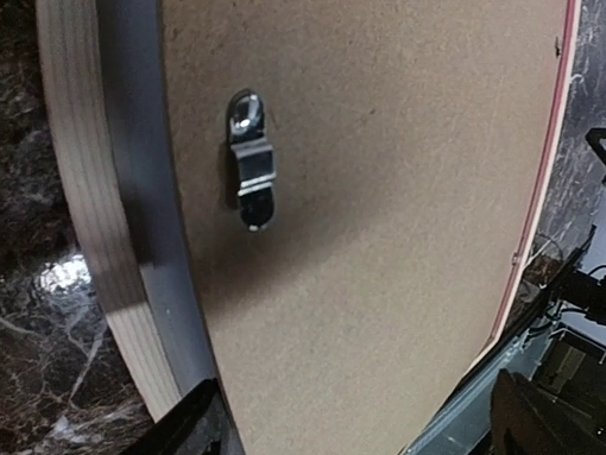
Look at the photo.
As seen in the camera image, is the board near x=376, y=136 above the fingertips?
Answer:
Yes.
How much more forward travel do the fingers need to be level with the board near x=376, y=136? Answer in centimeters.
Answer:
Looks like 8.0 centimeters.
